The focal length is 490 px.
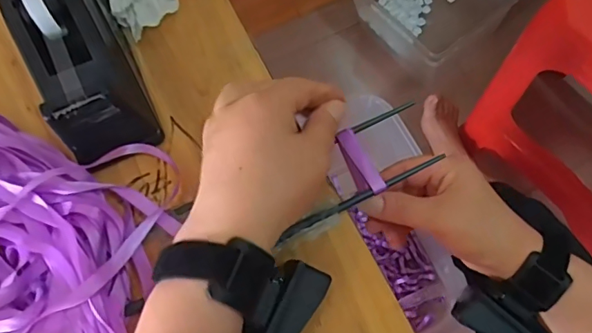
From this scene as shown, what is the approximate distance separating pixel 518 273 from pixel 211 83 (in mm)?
273

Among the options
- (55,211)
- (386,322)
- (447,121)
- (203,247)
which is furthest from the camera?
(447,121)

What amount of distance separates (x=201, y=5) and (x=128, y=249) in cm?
21.4

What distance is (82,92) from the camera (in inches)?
12.94

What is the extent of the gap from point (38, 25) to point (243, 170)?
0.181 metres

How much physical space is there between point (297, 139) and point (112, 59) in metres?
0.161

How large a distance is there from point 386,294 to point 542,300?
123 millimetres

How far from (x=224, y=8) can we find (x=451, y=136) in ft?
2.340

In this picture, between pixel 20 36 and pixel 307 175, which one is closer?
pixel 307 175

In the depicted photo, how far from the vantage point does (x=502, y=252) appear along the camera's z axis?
13.33 inches

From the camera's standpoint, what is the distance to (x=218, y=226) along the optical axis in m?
0.269

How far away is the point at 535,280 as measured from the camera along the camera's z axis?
0.332m

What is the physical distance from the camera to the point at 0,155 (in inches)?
15.09

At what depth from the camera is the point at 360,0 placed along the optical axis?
118.4 centimetres

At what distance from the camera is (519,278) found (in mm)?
336

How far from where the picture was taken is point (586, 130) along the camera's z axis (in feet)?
3.603

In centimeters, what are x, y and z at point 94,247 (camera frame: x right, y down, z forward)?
(-12.6, 5.2, 33.3)

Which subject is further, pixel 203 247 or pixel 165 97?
pixel 165 97

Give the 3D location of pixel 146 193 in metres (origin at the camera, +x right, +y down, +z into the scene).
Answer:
(-0.104, 0.020, 0.367)

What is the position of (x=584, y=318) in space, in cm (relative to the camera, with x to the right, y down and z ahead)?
(20.6, 10.8, 32.4)

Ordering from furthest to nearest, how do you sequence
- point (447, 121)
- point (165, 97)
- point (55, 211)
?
point (447, 121) > point (165, 97) > point (55, 211)

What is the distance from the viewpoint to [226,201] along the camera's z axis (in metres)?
0.275

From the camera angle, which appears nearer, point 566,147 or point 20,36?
point 20,36
